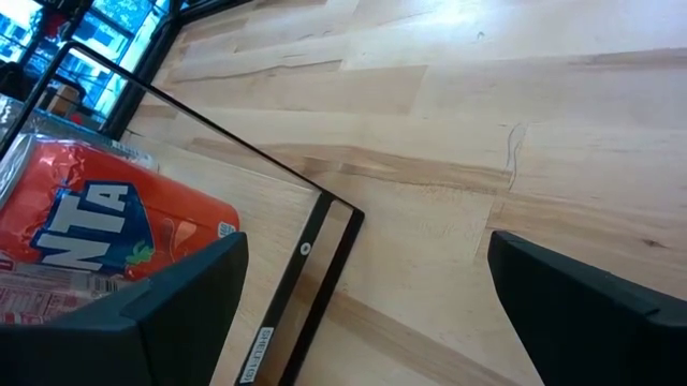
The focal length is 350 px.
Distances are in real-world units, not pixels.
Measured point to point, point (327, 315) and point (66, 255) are 5.9 in apart.
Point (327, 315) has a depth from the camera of 9.1 in.
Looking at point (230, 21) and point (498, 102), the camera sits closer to point (498, 102).
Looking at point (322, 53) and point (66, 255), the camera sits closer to point (66, 255).
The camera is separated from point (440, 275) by 7.8 in.
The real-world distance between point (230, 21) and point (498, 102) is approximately 18.0 in.
